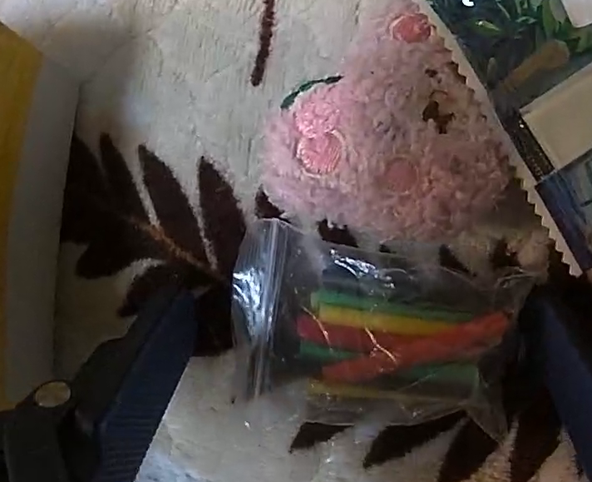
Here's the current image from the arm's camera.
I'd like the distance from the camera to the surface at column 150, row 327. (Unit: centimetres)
Approx. 10.0 cm.
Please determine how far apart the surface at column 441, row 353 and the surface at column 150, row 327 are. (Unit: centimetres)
Approx. 6.0 cm.
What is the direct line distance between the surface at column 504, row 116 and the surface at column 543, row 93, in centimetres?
Approx. 1.0 cm.
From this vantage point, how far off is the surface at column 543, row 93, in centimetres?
Approx. 9.1 cm.
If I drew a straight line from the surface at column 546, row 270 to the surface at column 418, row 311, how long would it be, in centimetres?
Approx. 3.2 cm.
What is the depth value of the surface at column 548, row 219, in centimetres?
Approx. 9.4 cm.
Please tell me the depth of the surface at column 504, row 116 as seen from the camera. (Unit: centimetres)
Approx. 9.1 cm.
